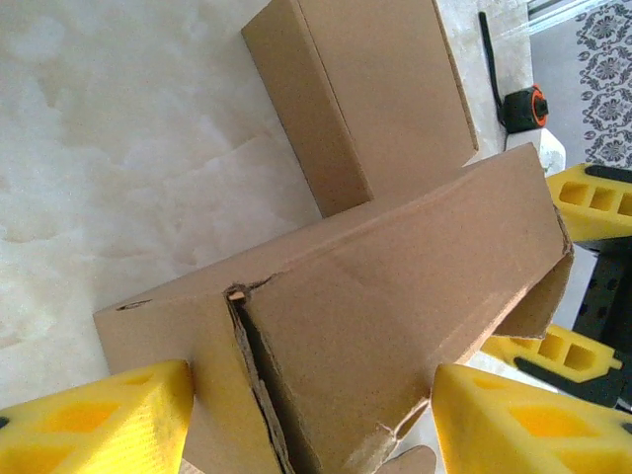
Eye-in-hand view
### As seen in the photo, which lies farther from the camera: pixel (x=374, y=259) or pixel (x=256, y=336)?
Pixel (x=374, y=259)

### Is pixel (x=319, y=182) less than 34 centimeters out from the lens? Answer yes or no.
Yes

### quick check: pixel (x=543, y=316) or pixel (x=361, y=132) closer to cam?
Pixel (x=543, y=316)

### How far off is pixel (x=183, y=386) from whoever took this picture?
8.7 centimeters

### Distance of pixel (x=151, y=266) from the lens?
20.4 centimeters

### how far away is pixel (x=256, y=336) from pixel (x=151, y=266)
15.0 centimeters

